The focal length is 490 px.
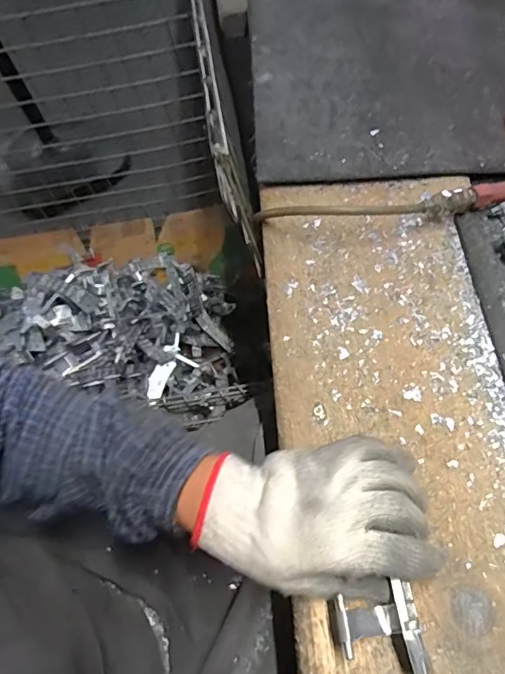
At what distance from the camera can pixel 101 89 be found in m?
1.217

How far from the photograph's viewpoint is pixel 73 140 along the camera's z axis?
133.2 centimetres

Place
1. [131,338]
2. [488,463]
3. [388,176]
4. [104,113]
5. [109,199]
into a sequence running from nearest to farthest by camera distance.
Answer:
[488,463]
[388,176]
[131,338]
[104,113]
[109,199]

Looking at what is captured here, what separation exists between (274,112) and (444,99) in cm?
20.5

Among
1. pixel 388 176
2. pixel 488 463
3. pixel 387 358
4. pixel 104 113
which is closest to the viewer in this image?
pixel 488 463

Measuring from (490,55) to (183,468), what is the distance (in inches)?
25.47

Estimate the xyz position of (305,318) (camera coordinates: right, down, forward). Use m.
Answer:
(0.052, -0.014, 0.467)

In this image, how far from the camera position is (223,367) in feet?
3.761

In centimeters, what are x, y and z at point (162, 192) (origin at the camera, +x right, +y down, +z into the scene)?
(-23.4, -37.5, 144.5)

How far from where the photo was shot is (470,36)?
26.69 inches

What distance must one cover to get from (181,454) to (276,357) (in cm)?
13.3

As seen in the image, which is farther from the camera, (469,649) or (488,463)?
(488,463)

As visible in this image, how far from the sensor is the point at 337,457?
329 mm

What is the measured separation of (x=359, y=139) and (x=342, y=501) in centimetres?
44.1

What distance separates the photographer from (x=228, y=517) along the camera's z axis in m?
0.325

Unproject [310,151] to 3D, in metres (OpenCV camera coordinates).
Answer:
(0.069, -0.202, 0.585)

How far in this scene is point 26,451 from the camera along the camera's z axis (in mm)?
361

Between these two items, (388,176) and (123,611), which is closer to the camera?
(123,611)

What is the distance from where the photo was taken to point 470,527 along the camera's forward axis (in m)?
0.340

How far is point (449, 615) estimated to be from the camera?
1.009 ft

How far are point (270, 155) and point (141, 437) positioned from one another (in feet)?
1.219

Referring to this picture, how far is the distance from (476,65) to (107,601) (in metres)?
0.730

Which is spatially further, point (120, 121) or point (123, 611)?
point (120, 121)
